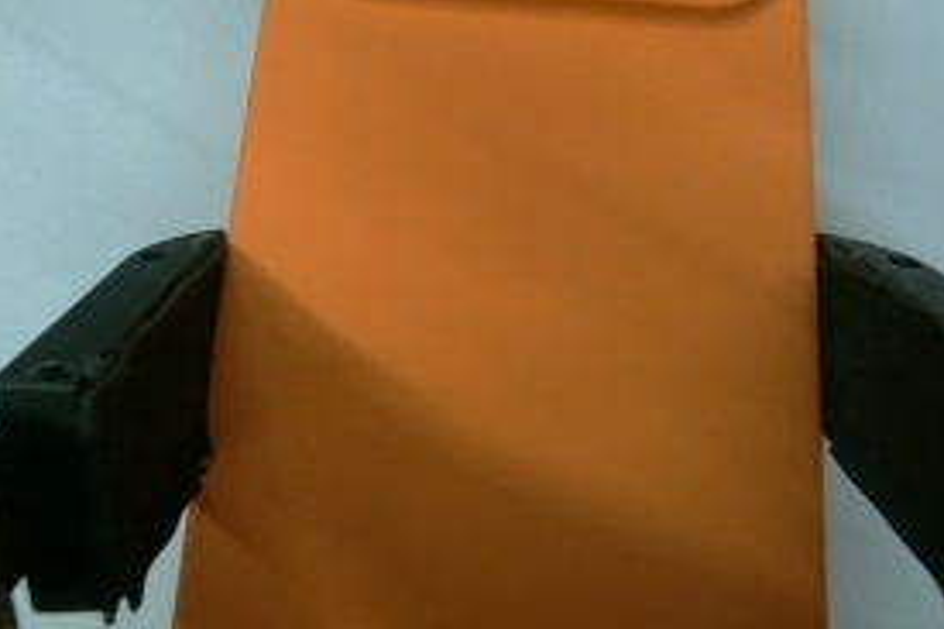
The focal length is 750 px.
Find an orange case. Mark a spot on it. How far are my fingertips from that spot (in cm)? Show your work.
Where the fingertips would meet: pixel (497, 259), depth: about 11.2 cm
Orange case: pixel (516, 379), depth: about 7.8 cm
Ahead = object depth - fingertip depth = 7.8 - 11.2 = -3.4 cm
Right of the fingertips: about -0.1 cm
Down from the fingertips: about 1.1 cm
Distance = sqrt(ahead^2 + right^2 + down^2) = sqrt((-3.4)^2 + (-0.1)^2 + 1.1^2) = 3.6 cm
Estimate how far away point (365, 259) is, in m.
0.08
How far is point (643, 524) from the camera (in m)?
0.07
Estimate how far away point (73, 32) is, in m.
0.14
